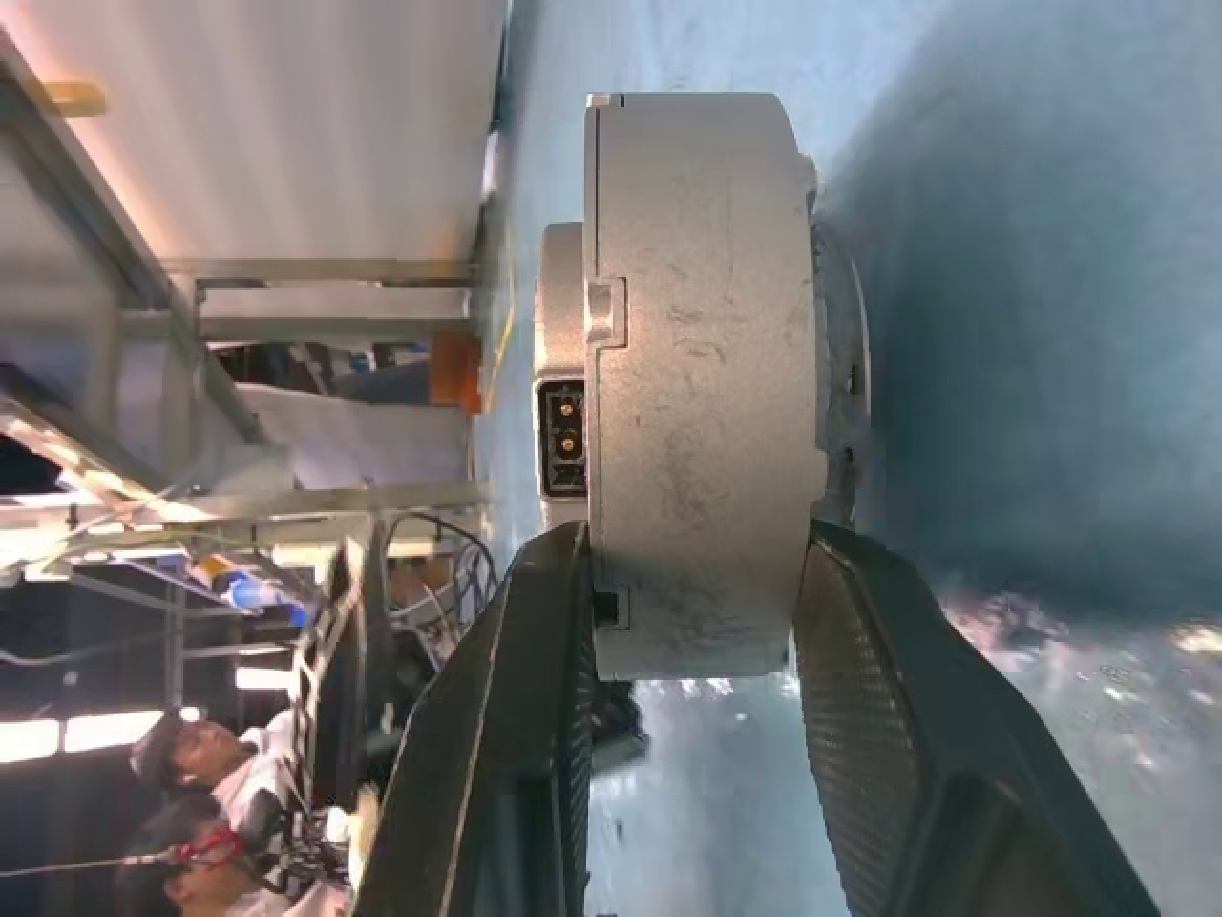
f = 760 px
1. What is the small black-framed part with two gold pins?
An electrical connector
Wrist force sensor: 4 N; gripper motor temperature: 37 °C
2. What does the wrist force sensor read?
The wrist force sensor reads 4 N.
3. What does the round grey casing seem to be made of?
It seems to be made of metal.
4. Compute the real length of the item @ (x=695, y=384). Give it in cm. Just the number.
7.5
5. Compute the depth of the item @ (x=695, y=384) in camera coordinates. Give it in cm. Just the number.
8.5
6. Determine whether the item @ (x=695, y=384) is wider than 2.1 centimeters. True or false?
true
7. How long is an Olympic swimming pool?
50 metres
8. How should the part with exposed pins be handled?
Grip the casing, avoid the pins
